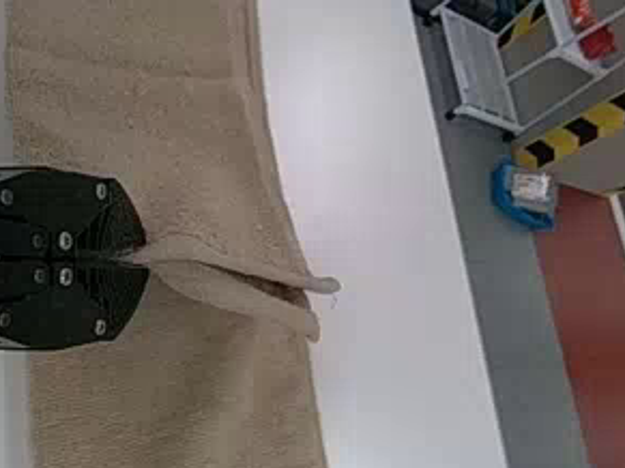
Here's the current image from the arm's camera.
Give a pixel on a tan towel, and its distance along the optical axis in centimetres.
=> (x=132, y=428), 24.8 cm
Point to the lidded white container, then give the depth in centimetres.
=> I don't see a lidded white container.
